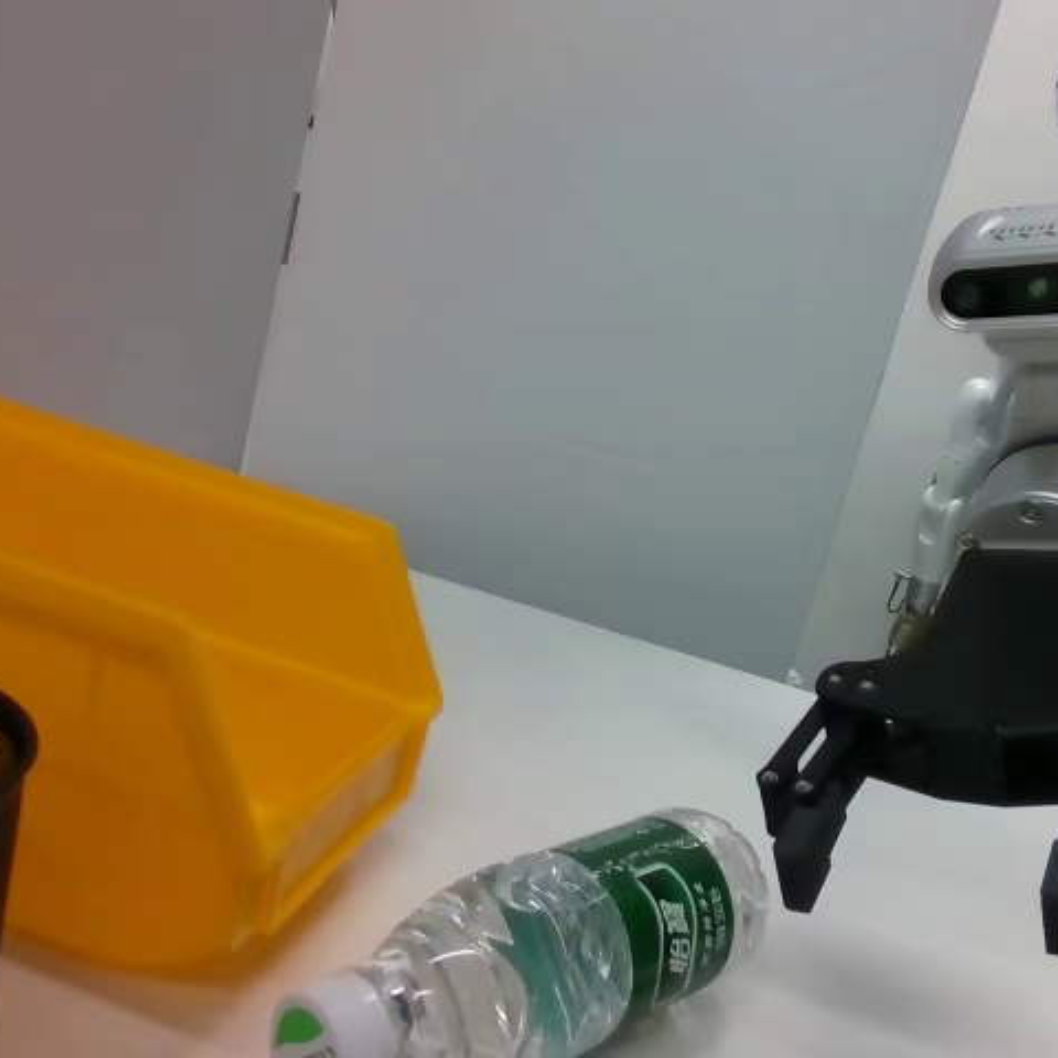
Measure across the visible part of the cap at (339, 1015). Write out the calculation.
True size: about 2.9 cm
Edge pixels: (276, 1015), (389, 1015)
Size in pixels = 389 - 276 = 113 px
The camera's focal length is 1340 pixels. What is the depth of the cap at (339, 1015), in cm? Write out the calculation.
Distance from the camera = focal length * true size / size in pixels = 1340 * 2.9 / 113 = 34.4 cm
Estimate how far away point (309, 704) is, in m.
0.497
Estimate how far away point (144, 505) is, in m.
0.497
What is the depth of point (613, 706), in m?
0.710
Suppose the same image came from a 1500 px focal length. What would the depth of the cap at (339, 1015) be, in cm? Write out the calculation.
Distance from the camera = focal length * true size / size in pixels = 1500 * 2.9 / 113 = 38.5 cm
